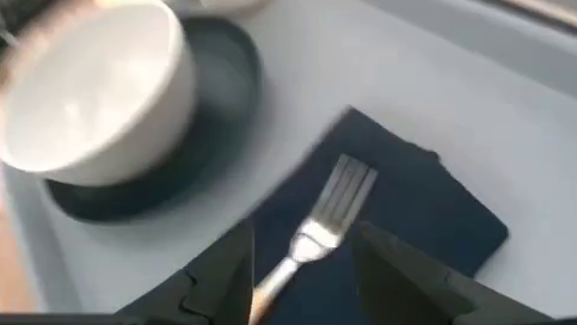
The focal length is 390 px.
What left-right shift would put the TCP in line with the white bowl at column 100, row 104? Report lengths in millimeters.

left by 150 mm

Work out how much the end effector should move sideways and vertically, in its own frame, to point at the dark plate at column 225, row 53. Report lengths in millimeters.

left by 44 mm, up by 33 mm

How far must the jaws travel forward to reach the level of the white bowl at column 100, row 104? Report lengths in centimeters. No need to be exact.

23 cm

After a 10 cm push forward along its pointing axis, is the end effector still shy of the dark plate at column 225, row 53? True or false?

true

